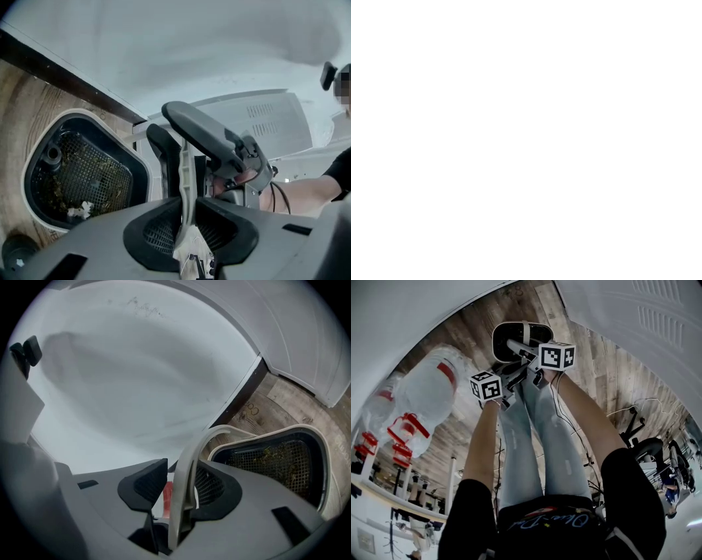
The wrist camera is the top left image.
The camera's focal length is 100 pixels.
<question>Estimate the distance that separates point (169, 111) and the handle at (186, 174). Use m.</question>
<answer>0.067</answer>
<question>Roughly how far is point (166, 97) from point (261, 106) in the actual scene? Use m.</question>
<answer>0.370</answer>
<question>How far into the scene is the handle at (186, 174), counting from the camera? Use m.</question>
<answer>0.104</answer>
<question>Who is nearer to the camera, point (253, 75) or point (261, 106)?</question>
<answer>point (253, 75)</answer>
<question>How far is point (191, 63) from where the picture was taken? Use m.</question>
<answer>0.239</answer>
